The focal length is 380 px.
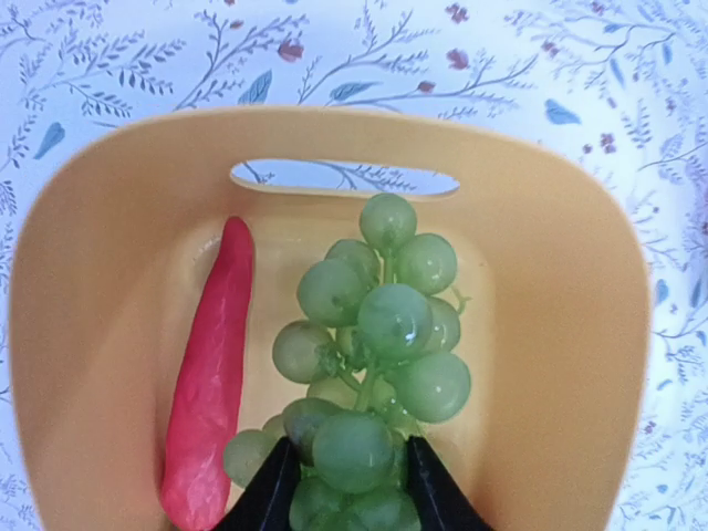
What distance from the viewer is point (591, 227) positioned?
0.356ft

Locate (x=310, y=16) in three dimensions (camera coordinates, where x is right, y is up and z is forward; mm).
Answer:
(-26, 156, 204)

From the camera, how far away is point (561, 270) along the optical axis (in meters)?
0.135

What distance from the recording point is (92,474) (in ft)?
0.383

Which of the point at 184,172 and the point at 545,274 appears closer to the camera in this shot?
the point at 184,172

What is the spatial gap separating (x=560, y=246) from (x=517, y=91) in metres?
0.140

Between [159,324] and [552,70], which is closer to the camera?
[159,324]

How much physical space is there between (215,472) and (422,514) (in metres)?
0.136

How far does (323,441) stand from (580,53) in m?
0.304

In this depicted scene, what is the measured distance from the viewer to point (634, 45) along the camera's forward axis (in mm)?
226

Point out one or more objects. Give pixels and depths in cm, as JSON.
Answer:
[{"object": "long red-orange carrot", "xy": [211, 387], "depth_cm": 16.7}]

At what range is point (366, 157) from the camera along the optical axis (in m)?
0.112

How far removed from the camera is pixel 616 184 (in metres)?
0.222

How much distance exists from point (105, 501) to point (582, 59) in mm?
401

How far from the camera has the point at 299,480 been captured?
87 mm

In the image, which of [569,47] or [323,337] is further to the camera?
[569,47]

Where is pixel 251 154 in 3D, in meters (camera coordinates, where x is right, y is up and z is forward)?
(-0.031, 0.033, 0.112)

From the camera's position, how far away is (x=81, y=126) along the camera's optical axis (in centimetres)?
19.2
